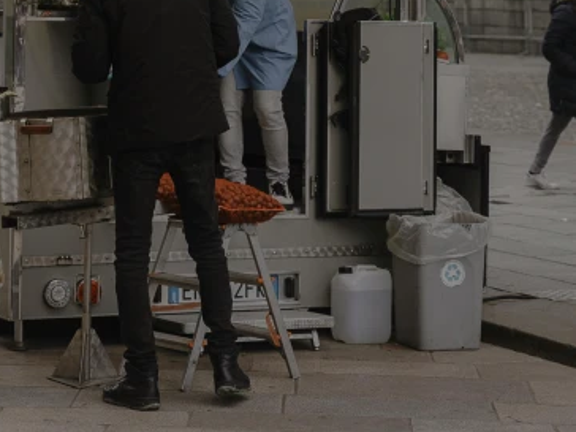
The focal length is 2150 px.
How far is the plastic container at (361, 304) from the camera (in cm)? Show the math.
Opposite edges: (361, 264), (361, 345)
Physical size ≈ 33.0 cm
Size in the image = 345 − 264 = 81 px
Depth = focal length × physical size / size in the image = 2150 × 33.0 / 81 = 875.9 cm
